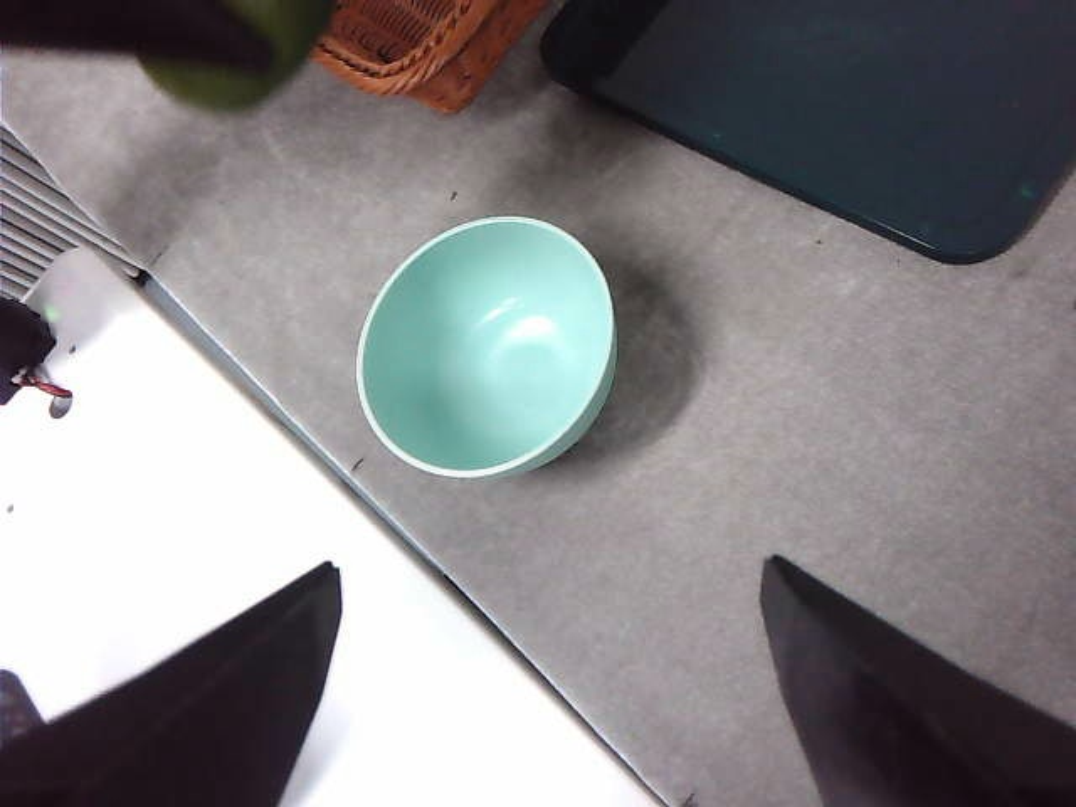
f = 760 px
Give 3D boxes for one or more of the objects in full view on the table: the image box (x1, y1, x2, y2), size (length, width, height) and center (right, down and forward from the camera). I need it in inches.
- mint green bowl: [356, 217, 615, 477]; [4.6, 4.3, 2.2]; [-0.6, -0.8, 13.8] in

